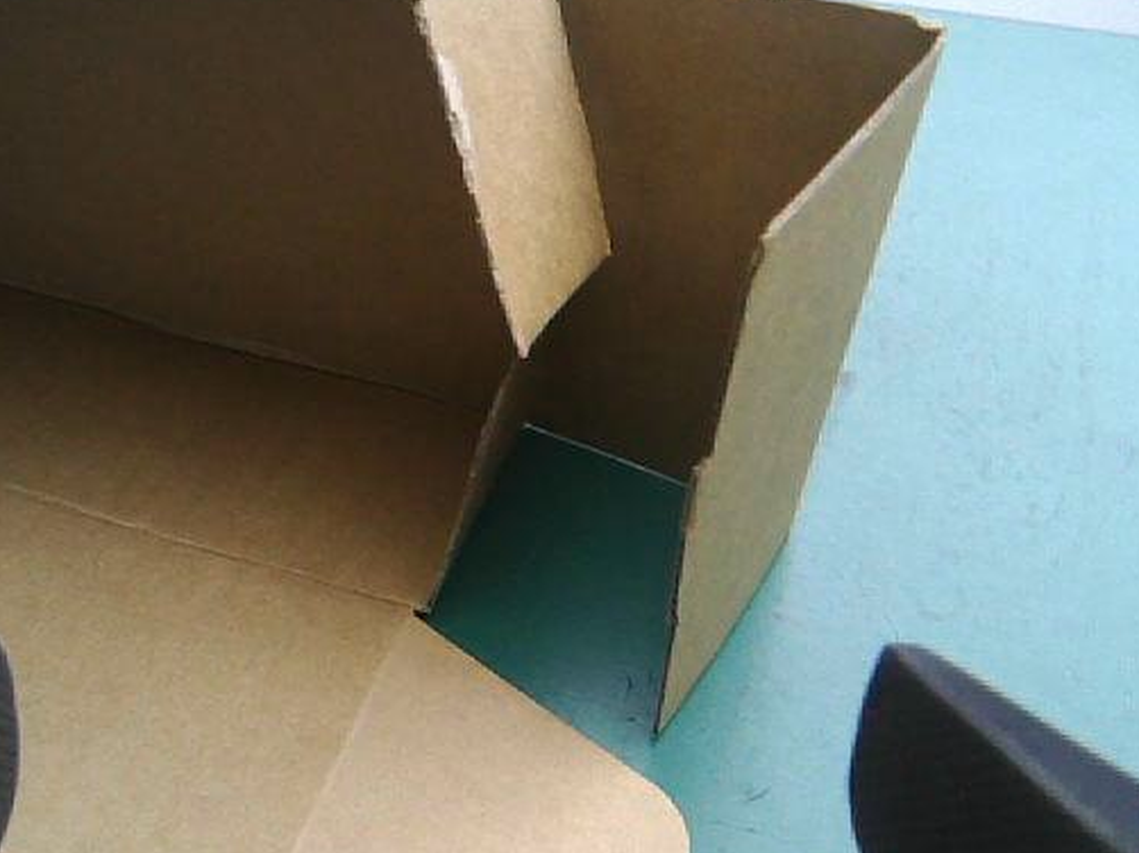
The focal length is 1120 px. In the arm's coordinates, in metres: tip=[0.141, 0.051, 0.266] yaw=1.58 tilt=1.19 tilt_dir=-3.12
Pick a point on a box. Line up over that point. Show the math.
Box: pixel (157, 271)
Spot straight below the gripper: below the picture
Offset right in the picture ≈ -0.107 m
Offset up in the picture ≈ 0.285 m
Picture right, in the arm's axes = (cos(yaw), sin(yaw)) = (cos(1.58), sin(1.58)) = (-0.009, 1.000)
Picture up, in the arm's axes = (-sin(yaw), cos(yaw)) = (-1.000, -0.009)
Move = offset right × picture right + offset up × picture up = -0.107 × (-0.009, 1.000) + 0.285 × (-1.000, -0.009) = (-0.284, -0.110) m
New position = tip + move = (0.141, 0.051) + (-0.284, -0.110) = (-0.143, -0.059) m
Distance to move = √((-0.284)² + (-0.110)²) = 0.305 m
Lined up before moving (within 0.02 m)? 0.305 ≥ 0.02, so no
